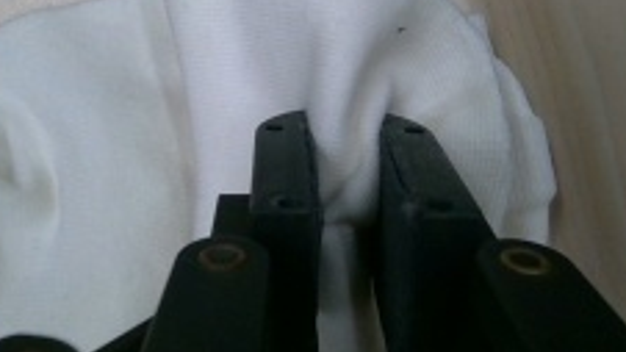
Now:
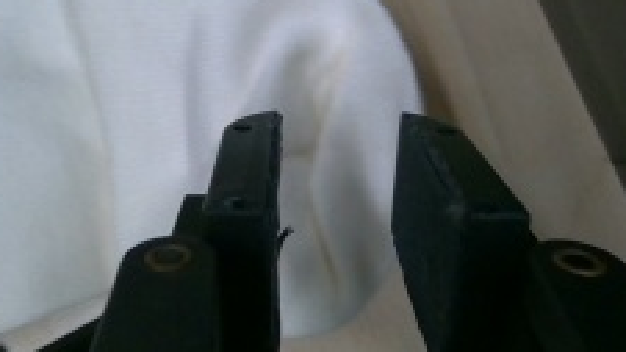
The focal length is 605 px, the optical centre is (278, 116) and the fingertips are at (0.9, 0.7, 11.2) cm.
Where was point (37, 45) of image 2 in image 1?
[143, 59]
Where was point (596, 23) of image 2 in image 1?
out of view
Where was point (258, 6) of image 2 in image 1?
[381, 35]
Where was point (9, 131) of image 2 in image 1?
[109, 151]
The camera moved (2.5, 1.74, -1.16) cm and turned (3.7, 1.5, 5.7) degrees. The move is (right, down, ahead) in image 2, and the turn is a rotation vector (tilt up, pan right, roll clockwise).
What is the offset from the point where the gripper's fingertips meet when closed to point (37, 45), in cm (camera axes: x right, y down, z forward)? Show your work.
Match in image 1: (143, 59)
Lens distortion: small
Corrected for the turn = (143, 59) rotated by (-3.7, -1.5, -5.7) degrees = (124, 112)
Disparity in x = 124 - 37 = 87 px
Pixels from centre = 124 - 278 = -154 px
Depth = (focal length · move right - pixels from centre · move ahead) / disparity = (605 · 2.5 - (-154) · (-1.16)) / 87 = (1512.5 - 178.64) / 87 = 1333.86 / 87 = 15.3 cm
Right of the camera = (x - centre x) · depth / focal length = (37 - 278) · 15.3 / 605 = -6.1 cm
Down from the camera = (y - centre y) · depth / focal length = (45 - 116) · 15.3 / 605 = -1.8 cm
Offset = (right, down, depth) - fingertips = (-6.1, -1.8, 15.3) - (0.9, 0.7, 11.2) = (-7.0, -2.5, 4.1) cm
Would closing now pinch that exact spot? no
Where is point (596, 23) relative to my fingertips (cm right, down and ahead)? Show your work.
Match in image 1: out of view, so can't triangulate
Depth by eye ≈ 12.9 cm
Right of the camera = (x - centre x) · depth / focal length = (596 - 278) · 12.9 / 605 = 6.8 cm
Down from the camera = (y - centre y) · depth / focal length = (23 - 116) · 12.9 / 605 = -2.0 cm
Offset = (right, down, depth) - fingertips = (6.8, -2.0, 12.9) - (0.9, 0.7, 11.2) = (5.9, -2.7, 1.7) cm
Would closing now pinch that exact spot? no
